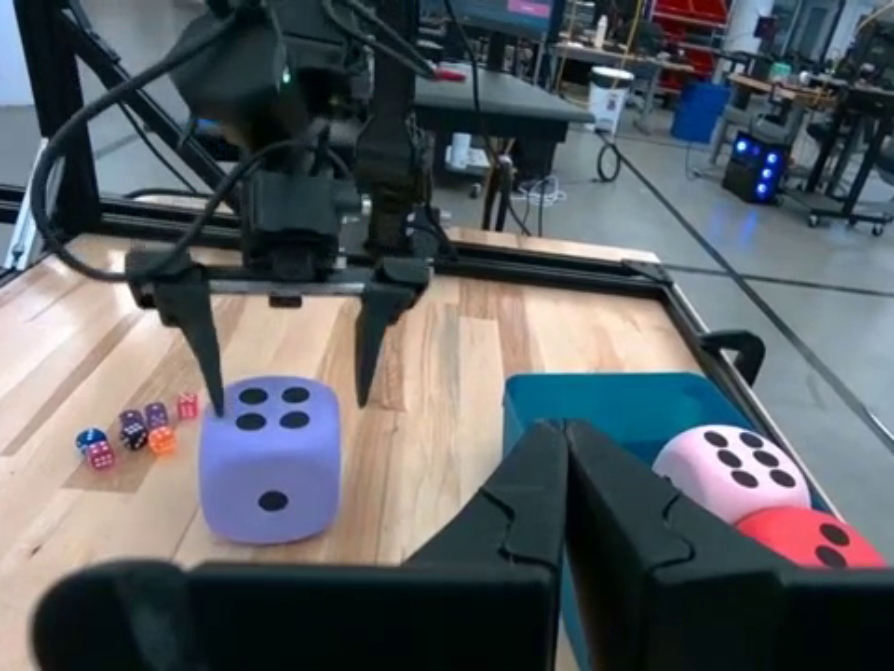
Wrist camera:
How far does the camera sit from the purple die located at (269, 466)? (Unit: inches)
13.4 in
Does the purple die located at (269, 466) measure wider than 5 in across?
no
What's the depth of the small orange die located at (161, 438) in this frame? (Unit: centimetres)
43.4 cm
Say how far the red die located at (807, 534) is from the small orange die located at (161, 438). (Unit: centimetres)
43.5 cm
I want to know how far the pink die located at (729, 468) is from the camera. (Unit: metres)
0.392 m
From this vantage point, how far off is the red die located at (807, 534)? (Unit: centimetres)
35.2 cm
